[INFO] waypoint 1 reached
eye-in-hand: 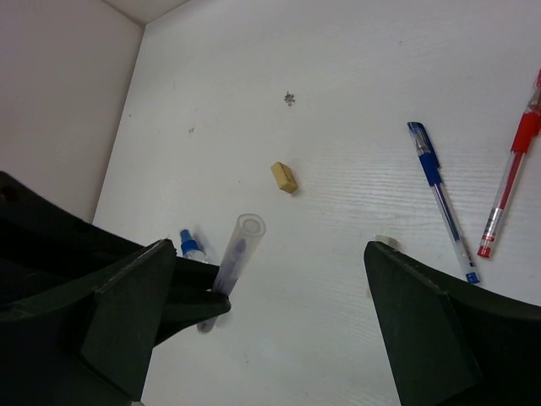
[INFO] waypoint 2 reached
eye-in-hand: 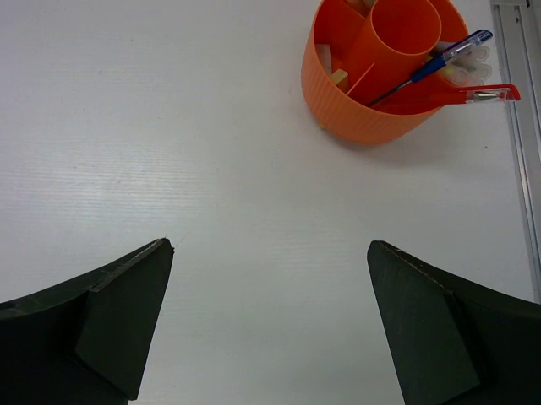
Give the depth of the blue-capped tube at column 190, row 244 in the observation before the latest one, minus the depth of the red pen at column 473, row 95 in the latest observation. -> 180 millimetres
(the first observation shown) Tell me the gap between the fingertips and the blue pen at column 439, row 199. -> 193 millimetres
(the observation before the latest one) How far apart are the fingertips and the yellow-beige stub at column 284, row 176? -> 225 millimetres
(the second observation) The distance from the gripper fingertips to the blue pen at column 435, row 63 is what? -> 237 millimetres
